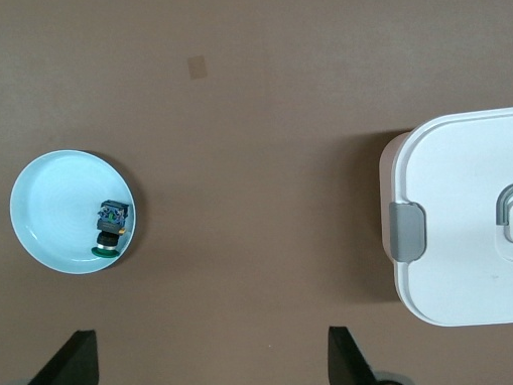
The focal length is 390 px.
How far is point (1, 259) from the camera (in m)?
0.60
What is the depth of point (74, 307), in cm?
61.3
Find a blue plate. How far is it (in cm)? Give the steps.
Position in the image: (55, 210)
Endpoints: (27, 166), (119, 258)
Apparent span = sqrt((119 - 27)**2 + (258 - 166)**2) = 130 px
Physical span ~ 18.9 cm
Depth = focal length * physical span / apparent span = 390 * 18.9 / 130 = 56.7 cm
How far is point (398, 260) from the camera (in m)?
0.42
